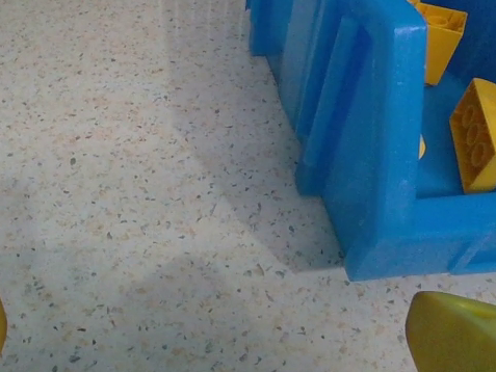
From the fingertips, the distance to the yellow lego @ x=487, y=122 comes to 0.196 m.
